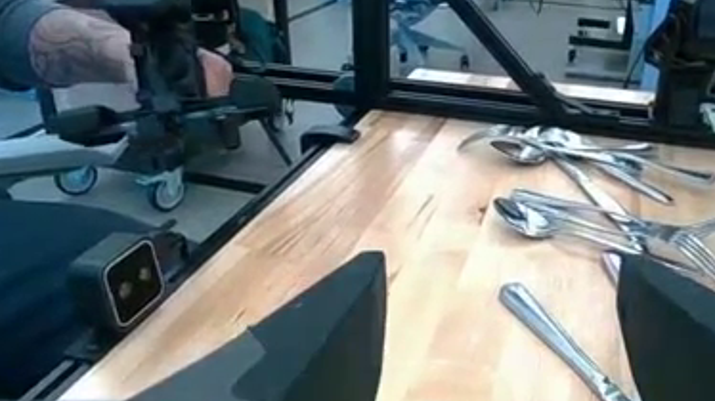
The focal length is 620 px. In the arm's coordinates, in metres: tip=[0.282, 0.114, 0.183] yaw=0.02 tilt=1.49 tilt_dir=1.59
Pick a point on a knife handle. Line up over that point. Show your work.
Knife handle: at (576, 359)
Where the gripper would land: below the image
Gap right in the image ≈ 0.066 m
Gap up in the image ≈ 0.198 m
Image right, in the arm's axes = (cos(yaw), sin(yaw)) = (cos(0.02), sin(0.02)) = (1.000, 0.020)
Image up, in the arm's axes = (-sin(yaw), cos(yaw)) = (-0.020, 1.000)
Move = gap right × image right + gap up × image up = 0.066 × (1.000, 0.020) + 0.198 × (-0.020, 1.000) = (0.062, 0.199) m
New position = tip + move = (0.282, 0.114) + (0.062, 0.199) = (0.344, 0.313) m
Distance to move = √(0.062² + 0.199²) = 0.208 m
Lined up before moving (within 0.02 m)? 0.208 ≥ 0.02, so no
